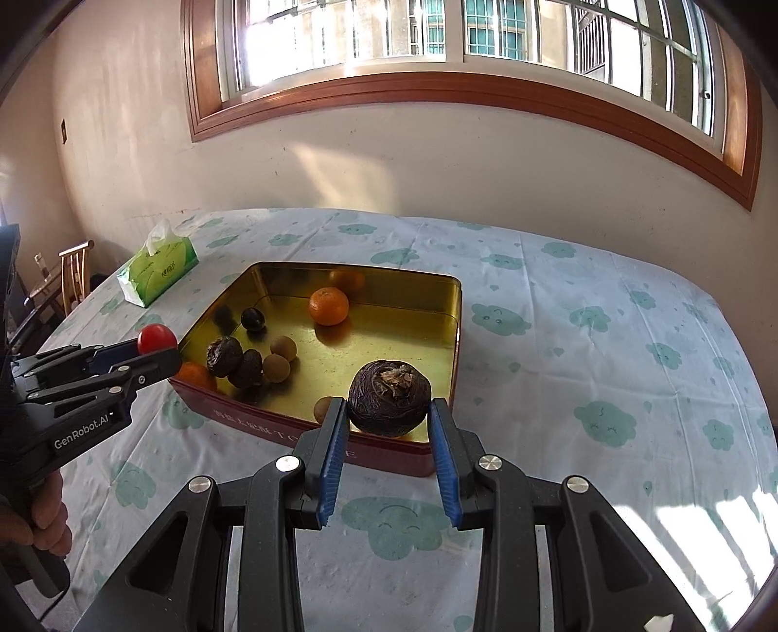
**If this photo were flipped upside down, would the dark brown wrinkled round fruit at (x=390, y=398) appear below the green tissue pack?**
No.

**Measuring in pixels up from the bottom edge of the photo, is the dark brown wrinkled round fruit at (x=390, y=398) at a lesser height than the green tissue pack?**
Yes.

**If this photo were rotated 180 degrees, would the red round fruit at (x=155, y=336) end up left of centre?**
No.

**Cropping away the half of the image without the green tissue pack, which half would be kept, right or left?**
Left.

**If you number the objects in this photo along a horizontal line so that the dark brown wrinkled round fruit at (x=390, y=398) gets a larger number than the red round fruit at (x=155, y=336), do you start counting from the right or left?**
Left.

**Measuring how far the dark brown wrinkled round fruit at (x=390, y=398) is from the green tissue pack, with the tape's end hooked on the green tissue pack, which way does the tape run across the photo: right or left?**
Right.

